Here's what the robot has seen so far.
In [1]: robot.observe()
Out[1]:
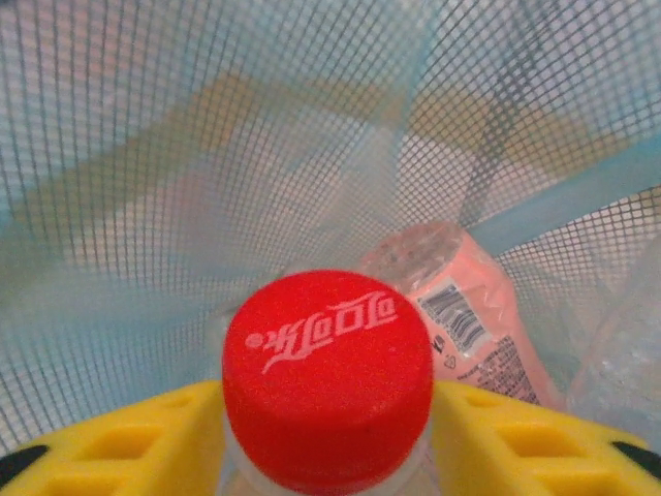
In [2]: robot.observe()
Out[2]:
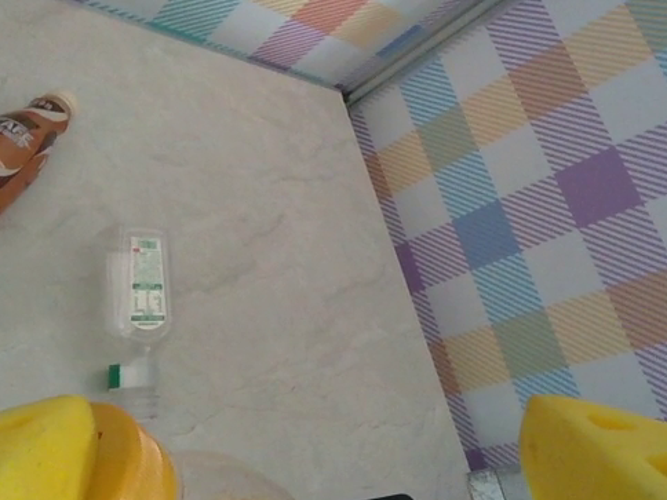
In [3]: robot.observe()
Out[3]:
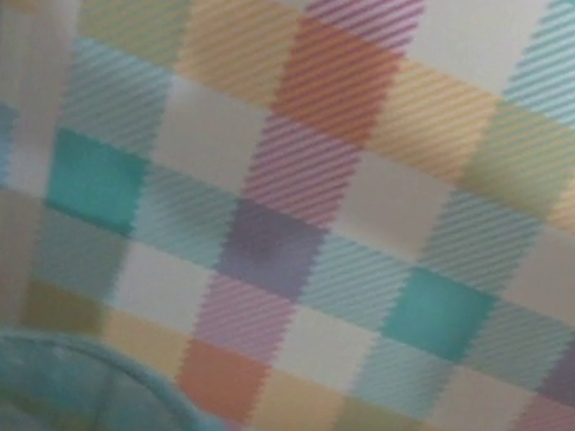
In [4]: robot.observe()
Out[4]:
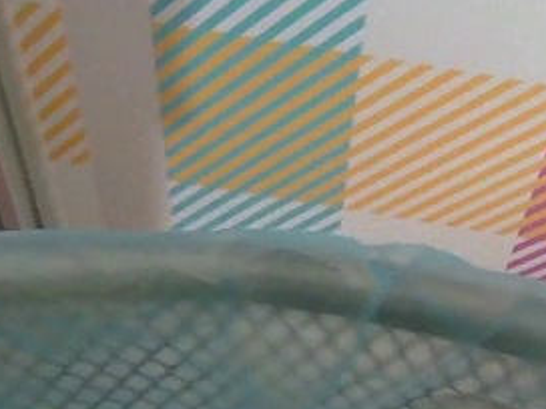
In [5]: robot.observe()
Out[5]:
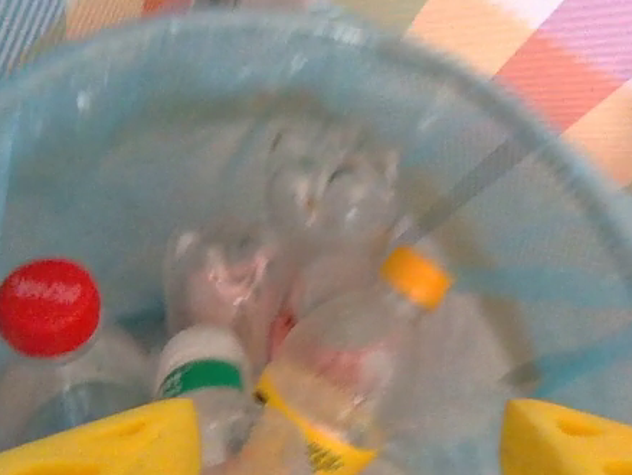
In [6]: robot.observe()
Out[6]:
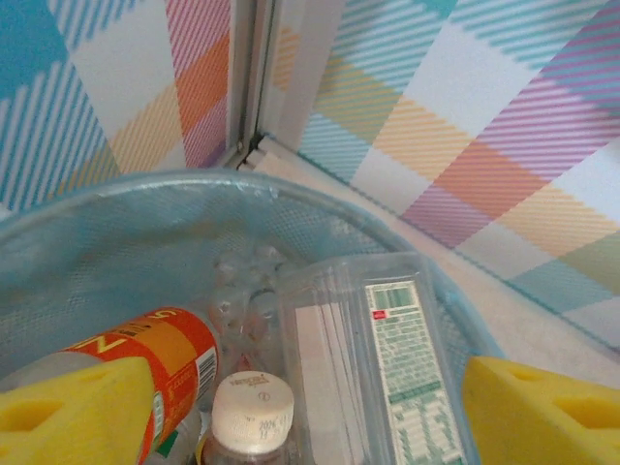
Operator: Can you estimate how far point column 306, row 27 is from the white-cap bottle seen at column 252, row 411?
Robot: About 372 mm
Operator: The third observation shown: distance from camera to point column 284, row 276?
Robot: About 642 mm
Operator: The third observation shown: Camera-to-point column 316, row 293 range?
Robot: About 644 mm
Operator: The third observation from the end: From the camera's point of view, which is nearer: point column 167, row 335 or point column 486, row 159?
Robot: Point column 167, row 335
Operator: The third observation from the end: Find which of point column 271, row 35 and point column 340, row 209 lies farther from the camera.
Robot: Point column 340, row 209
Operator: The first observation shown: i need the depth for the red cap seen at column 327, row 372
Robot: About 73 mm
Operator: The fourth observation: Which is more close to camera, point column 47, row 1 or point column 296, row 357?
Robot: Point column 296, row 357
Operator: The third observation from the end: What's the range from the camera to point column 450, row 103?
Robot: About 340 mm
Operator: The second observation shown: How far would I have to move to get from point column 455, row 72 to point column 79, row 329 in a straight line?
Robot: About 710 mm
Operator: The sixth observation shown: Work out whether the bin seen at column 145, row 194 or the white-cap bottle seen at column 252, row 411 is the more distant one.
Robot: The bin
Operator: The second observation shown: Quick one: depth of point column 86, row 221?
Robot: About 490 mm
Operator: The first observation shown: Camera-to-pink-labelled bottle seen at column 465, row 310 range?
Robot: About 152 mm
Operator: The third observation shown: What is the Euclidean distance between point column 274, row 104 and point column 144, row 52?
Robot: About 117 mm
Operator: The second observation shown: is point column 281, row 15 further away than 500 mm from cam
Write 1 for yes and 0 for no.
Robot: 1
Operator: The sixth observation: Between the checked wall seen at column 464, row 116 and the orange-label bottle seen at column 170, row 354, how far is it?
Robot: About 346 mm
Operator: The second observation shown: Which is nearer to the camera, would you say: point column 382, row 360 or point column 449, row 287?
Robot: Point column 382, row 360
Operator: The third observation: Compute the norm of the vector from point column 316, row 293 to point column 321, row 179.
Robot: About 121 mm
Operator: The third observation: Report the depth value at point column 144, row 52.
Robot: About 570 mm
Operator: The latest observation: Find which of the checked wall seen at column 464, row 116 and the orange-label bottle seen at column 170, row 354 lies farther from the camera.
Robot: The checked wall
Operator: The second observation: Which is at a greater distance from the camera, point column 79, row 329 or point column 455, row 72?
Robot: Point column 455, row 72
